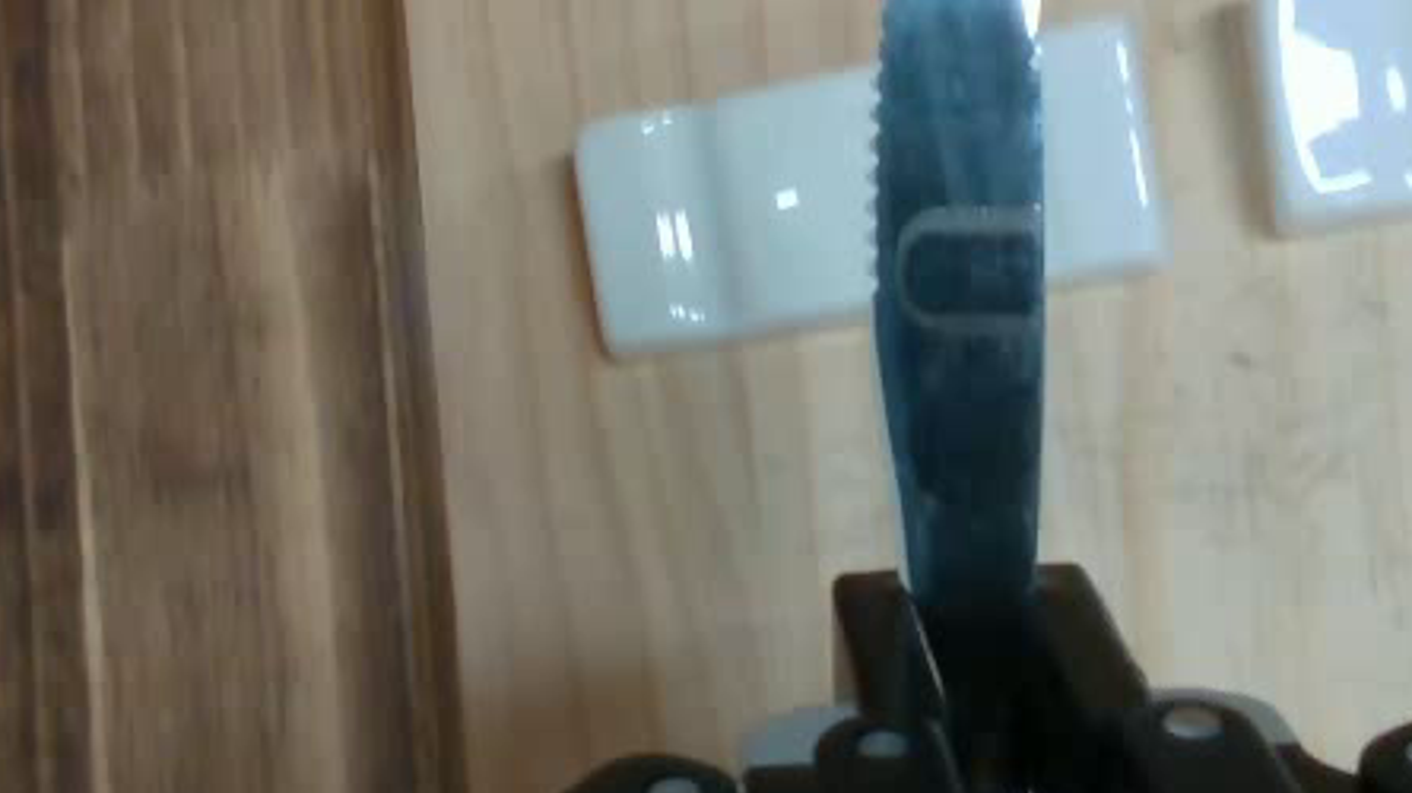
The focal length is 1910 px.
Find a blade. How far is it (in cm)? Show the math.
Pixel: (959, 74)
Edges: (877, 163), (1042, 163)
Apparent span = 1042 - 877 = 165 px
Actual span ≈ 1.5 cm
Depth = focal length · actual span / apparent span = 1910 · 1.5 / 165 = 17.4 cm
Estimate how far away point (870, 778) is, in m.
0.145
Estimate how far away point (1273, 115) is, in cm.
33.3
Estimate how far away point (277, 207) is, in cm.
27.0
